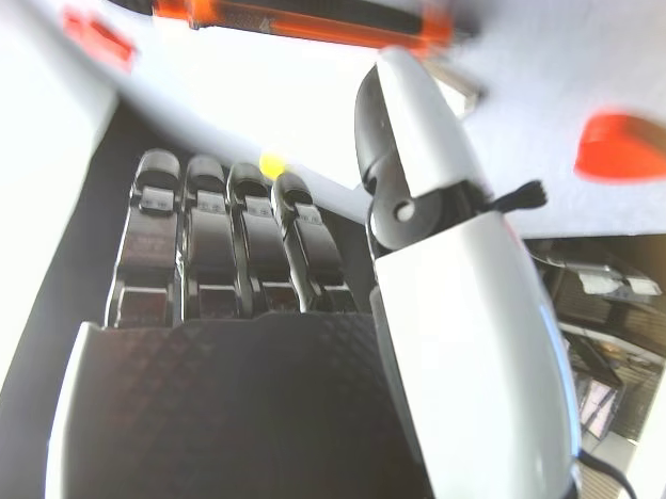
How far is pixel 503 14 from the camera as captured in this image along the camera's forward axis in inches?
5.95

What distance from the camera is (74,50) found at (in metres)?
0.454

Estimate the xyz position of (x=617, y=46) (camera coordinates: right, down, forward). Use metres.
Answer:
(0.125, -0.090, 0.142)

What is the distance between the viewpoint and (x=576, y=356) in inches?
71.61

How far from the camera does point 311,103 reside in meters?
0.340

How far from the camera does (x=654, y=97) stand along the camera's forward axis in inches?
6.21

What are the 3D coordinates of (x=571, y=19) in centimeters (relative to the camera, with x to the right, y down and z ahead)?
(10.2, -9.9, 14.0)

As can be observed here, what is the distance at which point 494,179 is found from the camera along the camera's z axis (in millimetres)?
326

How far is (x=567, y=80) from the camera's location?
172 millimetres

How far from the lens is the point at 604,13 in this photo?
0.429 ft

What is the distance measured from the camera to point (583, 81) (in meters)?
0.168

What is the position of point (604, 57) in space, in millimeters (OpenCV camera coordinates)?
(125, -89, 149)
